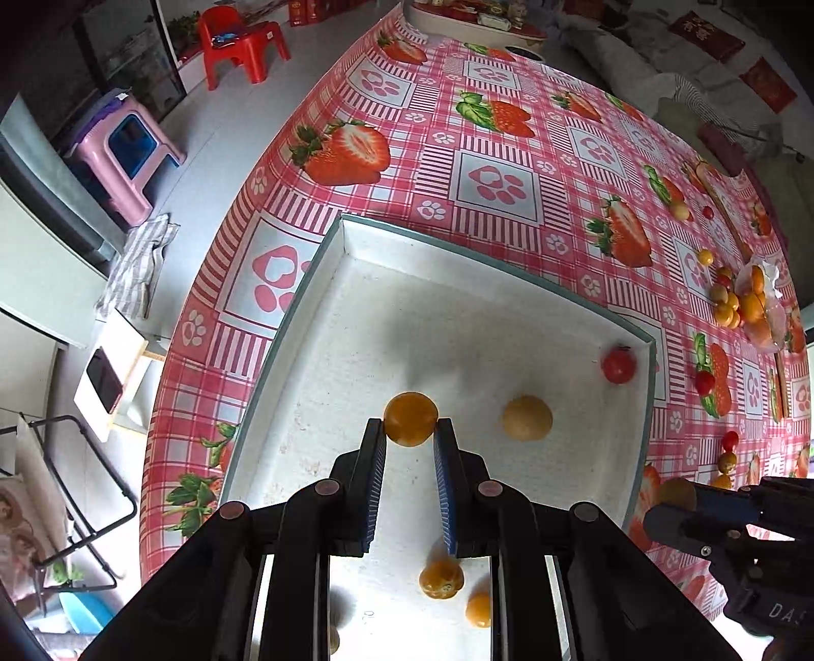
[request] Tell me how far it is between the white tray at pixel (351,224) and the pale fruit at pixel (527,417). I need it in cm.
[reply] 13.6
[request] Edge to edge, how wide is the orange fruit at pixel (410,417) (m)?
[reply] 0.020
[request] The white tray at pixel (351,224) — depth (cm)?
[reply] 15.9
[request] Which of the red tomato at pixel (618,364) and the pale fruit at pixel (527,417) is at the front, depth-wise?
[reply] pale fruit
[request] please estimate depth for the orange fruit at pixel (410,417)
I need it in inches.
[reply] 4.5
